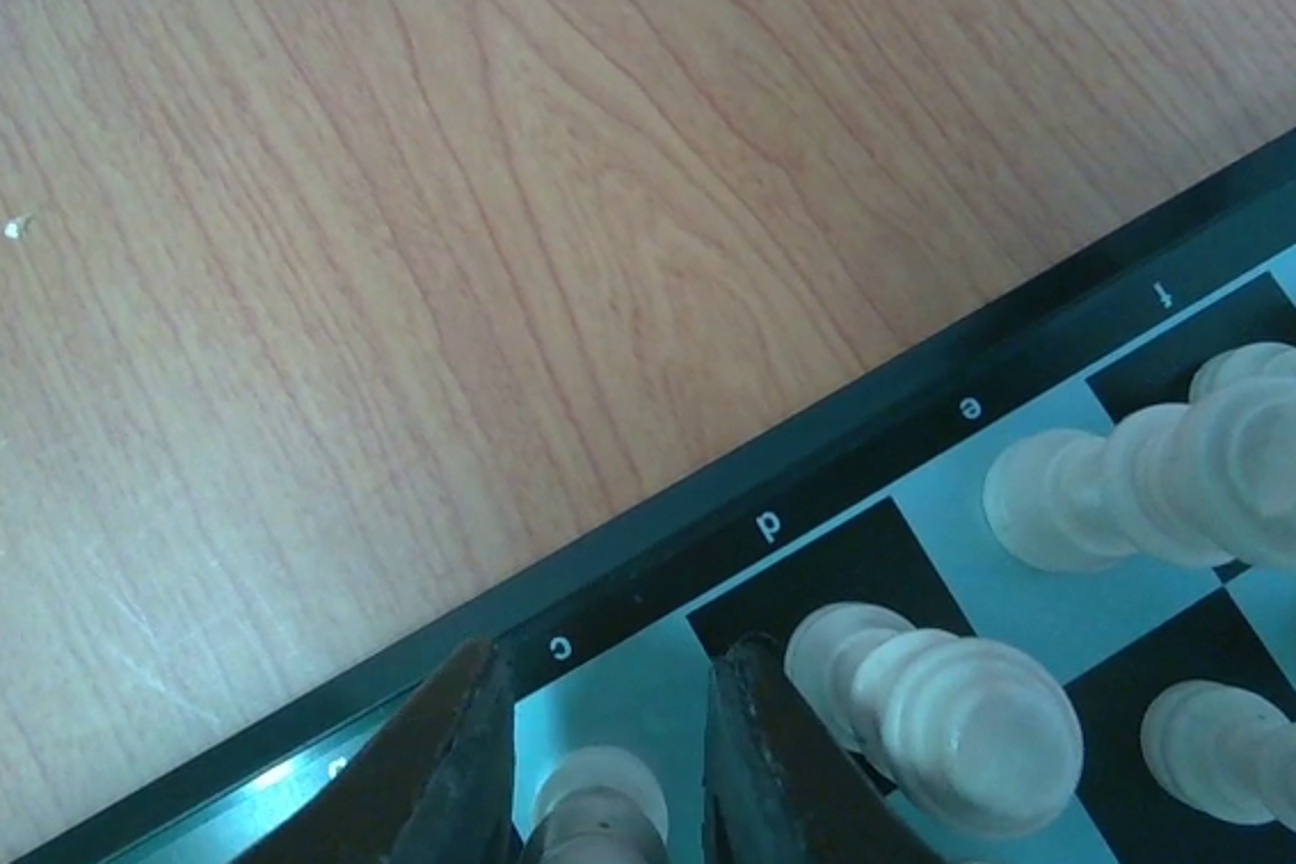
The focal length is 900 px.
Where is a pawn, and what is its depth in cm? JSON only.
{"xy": [961, 718], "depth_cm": 6.9}
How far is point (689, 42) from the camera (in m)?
0.151
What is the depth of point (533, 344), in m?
0.141
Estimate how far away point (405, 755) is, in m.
0.065
